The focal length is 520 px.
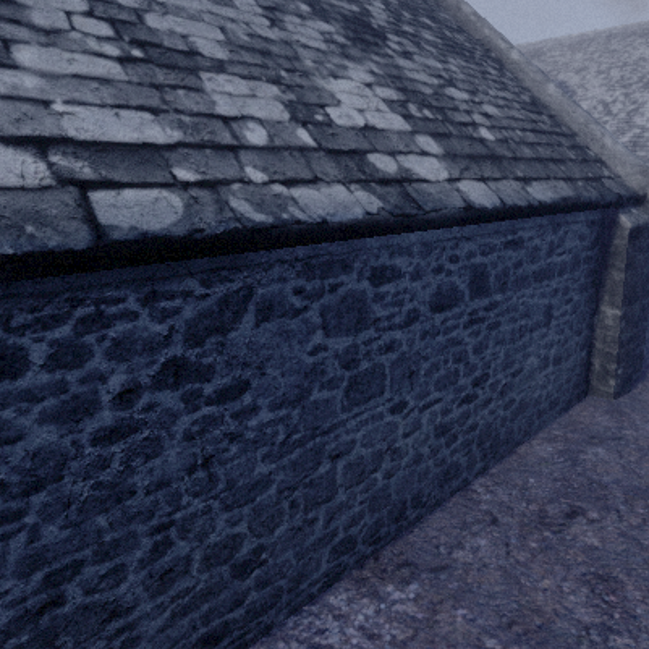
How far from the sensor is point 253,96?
3.73 meters

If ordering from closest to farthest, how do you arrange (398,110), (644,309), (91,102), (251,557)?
(91,102) → (251,557) → (398,110) → (644,309)

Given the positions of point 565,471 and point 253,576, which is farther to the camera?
point 565,471

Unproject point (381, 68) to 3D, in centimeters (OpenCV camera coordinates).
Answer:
(61, -273, 523)

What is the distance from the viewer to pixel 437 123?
5067 millimetres

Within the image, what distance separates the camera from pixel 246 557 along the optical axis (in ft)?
11.9

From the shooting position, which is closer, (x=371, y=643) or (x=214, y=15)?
(x=371, y=643)

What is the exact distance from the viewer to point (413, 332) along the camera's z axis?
14.3 ft

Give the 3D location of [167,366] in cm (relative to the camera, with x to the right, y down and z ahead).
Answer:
(-85, 21, 295)

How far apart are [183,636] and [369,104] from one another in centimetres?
427

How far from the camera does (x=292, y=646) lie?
3802 millimetres

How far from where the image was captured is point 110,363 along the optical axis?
8.99 ft

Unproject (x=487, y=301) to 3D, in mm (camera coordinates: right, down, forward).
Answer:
(1650, -244, 5074)

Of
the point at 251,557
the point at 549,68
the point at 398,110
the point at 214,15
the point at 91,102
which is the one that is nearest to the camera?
the point at 91,102

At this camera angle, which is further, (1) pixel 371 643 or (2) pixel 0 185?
(1) pixel 371 643

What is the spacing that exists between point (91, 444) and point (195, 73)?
249cm

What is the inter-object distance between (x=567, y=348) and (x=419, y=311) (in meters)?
3.30

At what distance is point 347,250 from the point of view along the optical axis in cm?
369

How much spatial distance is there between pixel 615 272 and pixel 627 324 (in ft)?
2.64

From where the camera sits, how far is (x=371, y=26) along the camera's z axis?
5886 millimetres

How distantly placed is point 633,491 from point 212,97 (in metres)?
5.37

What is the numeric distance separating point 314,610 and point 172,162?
3322 millimetres

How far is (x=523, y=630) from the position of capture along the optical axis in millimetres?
3797
